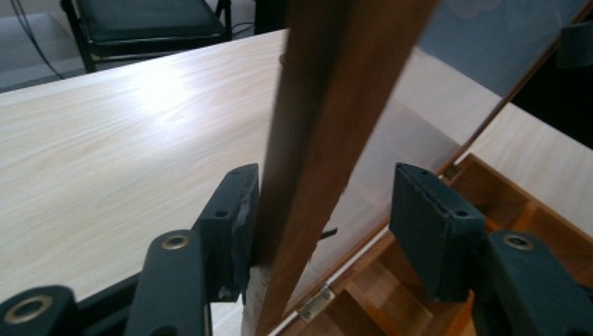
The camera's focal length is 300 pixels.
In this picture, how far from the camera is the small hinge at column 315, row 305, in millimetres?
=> 171 mm.
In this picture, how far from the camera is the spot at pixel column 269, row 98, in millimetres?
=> 372 mm.
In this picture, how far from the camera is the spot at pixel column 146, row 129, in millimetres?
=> 302 mm.
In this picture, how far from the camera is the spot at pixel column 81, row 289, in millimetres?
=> 201 mm.
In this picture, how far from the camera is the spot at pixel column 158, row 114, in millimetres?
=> 320 mm.
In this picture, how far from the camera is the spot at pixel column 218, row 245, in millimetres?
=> 74 mm.
